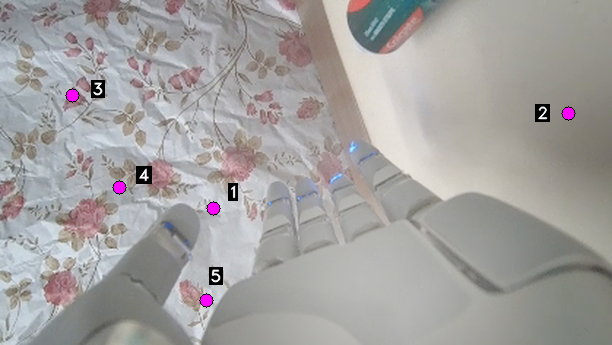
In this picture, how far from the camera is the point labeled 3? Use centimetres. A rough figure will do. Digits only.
53
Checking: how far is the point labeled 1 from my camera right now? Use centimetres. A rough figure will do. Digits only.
53
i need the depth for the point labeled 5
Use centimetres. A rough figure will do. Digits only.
52
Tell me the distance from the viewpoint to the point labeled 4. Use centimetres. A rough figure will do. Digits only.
52
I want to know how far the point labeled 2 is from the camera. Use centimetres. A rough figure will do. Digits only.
11
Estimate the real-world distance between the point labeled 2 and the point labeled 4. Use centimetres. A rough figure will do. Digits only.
56
